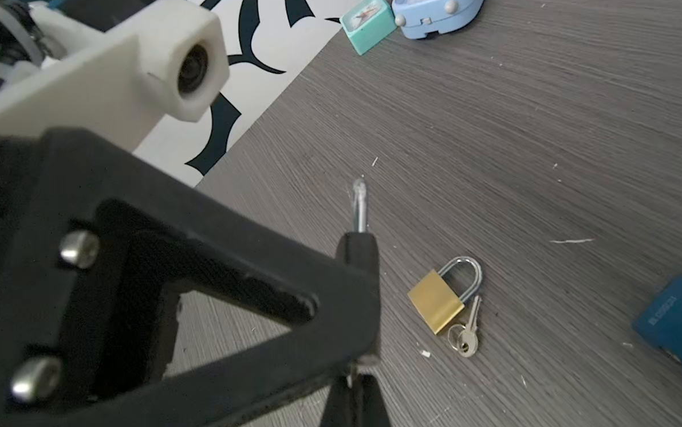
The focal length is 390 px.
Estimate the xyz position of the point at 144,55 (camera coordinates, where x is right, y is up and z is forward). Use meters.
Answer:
(-0.063, 0.048, 0.121)

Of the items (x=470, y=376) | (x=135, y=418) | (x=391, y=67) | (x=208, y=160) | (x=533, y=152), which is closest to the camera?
(x=135, y=418)

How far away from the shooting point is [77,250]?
75 mm

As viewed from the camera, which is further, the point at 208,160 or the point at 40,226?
the point at 208,160

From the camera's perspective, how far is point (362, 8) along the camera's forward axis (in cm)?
47.9

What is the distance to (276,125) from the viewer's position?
514 mm

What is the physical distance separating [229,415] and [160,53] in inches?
3.97

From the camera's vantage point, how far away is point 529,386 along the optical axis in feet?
0.732

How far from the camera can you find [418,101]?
0.383m

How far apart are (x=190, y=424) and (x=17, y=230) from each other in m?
0.045

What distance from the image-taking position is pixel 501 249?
0.267 meters

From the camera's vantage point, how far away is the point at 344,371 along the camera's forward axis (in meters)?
0.088

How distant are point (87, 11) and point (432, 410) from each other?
0.838 ft

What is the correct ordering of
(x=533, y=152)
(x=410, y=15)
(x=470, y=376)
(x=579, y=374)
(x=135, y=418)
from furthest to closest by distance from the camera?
(x=410, y=15)
(x=533, y=152)
(x=470, y=376)
(x=579, y=374)
(x=135, y=418)

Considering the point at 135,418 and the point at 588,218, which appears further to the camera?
the point at 588,218

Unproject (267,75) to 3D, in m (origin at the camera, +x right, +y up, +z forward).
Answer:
(-0.118, 0.208, 0.603)

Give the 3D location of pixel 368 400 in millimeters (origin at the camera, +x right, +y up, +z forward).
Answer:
(6, -36, 85)

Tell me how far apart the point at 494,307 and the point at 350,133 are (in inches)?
9.33

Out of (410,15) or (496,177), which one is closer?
(496,177)

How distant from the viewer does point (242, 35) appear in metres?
0.558

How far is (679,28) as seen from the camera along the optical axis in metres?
0.264

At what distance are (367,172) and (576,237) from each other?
0.627ft

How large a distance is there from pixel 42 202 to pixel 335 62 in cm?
47.4
